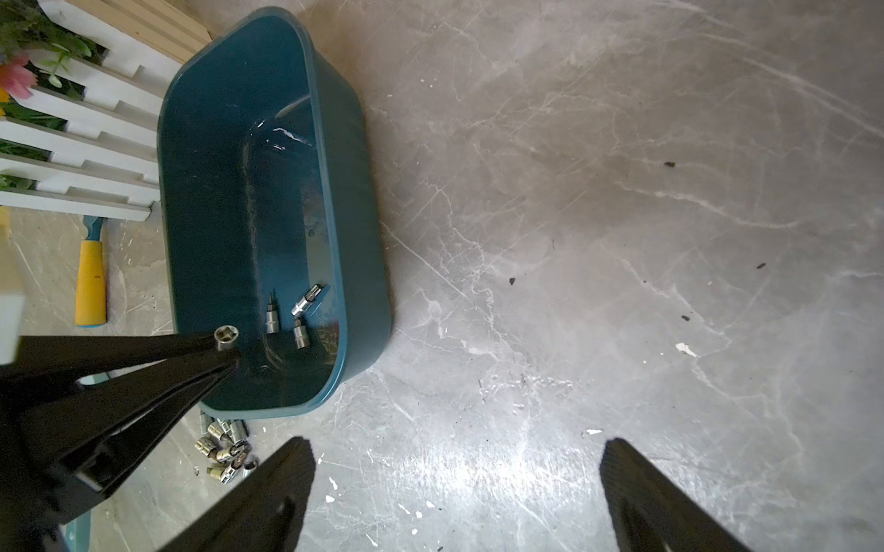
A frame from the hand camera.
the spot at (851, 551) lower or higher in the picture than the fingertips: lower
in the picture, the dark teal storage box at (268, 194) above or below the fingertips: above
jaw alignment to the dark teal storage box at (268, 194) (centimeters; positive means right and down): (-17.1, -2.3)
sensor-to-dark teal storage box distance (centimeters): 28.9
